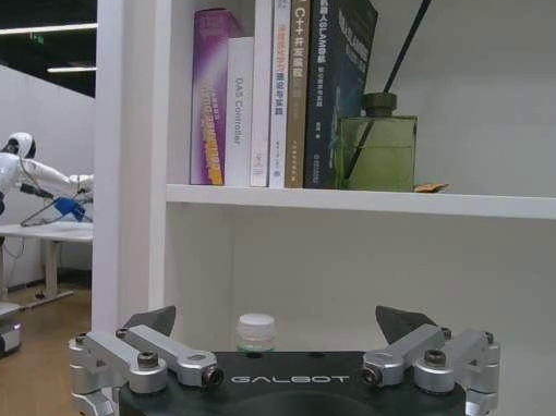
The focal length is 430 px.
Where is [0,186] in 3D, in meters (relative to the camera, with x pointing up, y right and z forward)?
(0.132, -1.722, 2.550)

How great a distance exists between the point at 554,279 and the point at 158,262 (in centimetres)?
51.9

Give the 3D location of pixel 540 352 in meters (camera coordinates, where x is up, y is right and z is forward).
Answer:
(-0.197, 0.356, 0.598)

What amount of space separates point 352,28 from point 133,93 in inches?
15.30

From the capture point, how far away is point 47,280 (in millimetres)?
3707

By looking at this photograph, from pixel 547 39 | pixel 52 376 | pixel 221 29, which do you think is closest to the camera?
pixel 221 29

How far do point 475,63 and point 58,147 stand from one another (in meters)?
4.55

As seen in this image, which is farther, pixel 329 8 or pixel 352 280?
pixel 352 280

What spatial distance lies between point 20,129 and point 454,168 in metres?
4.28

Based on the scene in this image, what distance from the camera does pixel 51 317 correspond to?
3278 mm

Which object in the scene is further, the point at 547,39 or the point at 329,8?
the point at 547,39

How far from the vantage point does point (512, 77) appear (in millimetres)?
597

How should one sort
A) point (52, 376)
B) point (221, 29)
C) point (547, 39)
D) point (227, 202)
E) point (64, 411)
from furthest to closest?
point (52, 376) > point (64, 411) > point (547, 39) > point (221, 29) > point (227, 202)

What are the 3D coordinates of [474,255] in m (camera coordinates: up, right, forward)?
(-0.066, 0.273, 0.610)

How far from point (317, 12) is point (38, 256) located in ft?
14.69

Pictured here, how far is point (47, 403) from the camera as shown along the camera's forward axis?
2.01 meters

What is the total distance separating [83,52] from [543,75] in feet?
22.19

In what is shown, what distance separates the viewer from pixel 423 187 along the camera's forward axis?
1.417 feet

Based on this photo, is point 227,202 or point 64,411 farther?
point 64,411

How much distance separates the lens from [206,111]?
49.9cm

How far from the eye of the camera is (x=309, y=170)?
46.9 centimetres

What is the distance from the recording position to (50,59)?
6070 mm

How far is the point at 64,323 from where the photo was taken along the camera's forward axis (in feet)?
10.35
